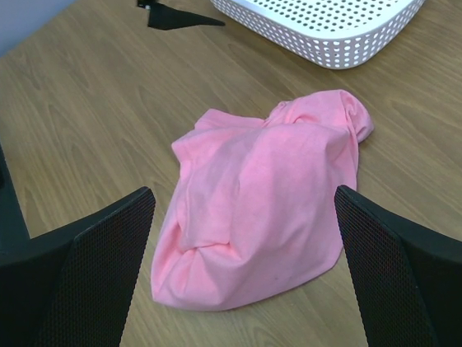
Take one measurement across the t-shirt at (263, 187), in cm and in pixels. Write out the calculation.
True size ~ 23.0 cm
Opposite edges: (244, 305), (278, 103)
Size in the image = sqrt((278 - 244)**2 + (305 - 103)**2) = 205 px
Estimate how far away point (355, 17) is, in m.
0.456
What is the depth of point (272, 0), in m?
0.519
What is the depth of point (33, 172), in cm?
49.6
